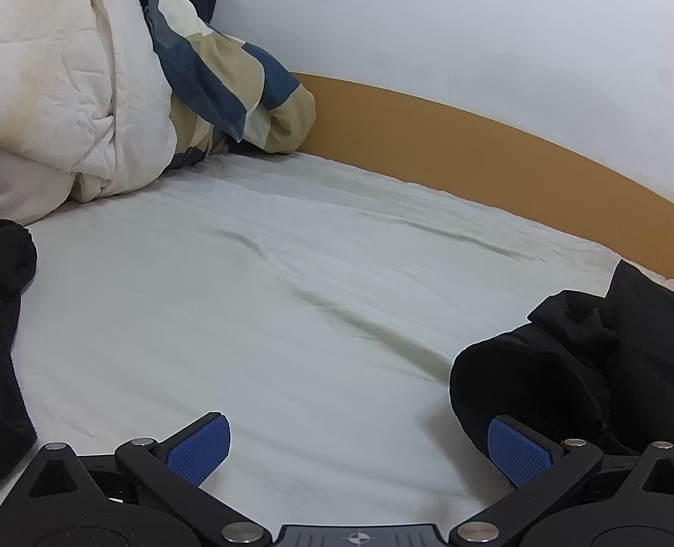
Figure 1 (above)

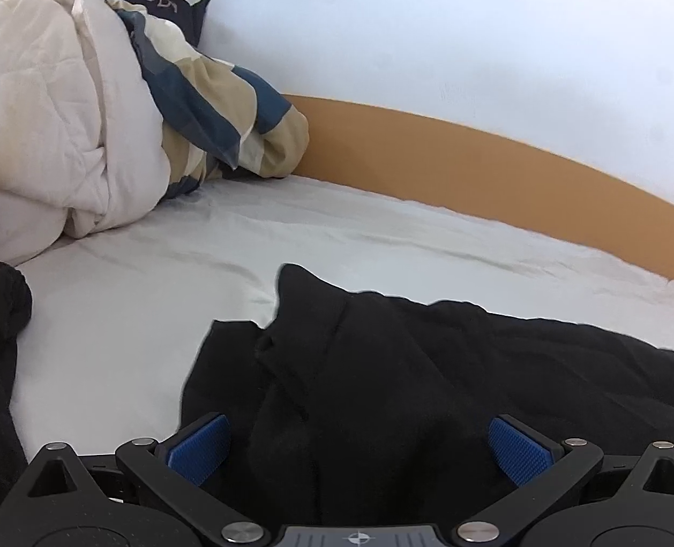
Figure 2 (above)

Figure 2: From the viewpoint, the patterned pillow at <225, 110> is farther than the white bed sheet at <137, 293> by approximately 0.227 meters.
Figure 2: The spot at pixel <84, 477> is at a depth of 0.068 meters.
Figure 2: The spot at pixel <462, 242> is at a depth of 0.719 meters.
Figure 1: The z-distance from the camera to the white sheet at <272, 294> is 0.329 meters.
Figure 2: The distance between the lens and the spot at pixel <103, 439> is 0.176 meters.
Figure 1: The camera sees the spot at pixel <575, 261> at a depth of 0.707 meters.
